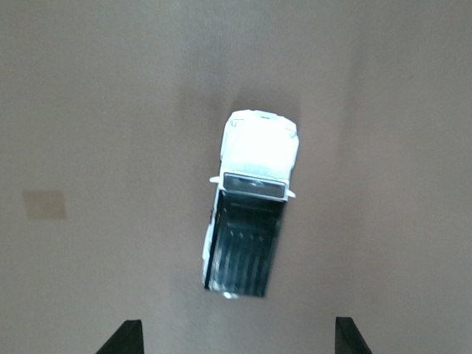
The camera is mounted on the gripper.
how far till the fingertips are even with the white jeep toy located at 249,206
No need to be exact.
about 5 cm
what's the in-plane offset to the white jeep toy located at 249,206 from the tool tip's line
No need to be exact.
right 0 cm / up 6 cm
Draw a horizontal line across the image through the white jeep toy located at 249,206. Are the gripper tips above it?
no
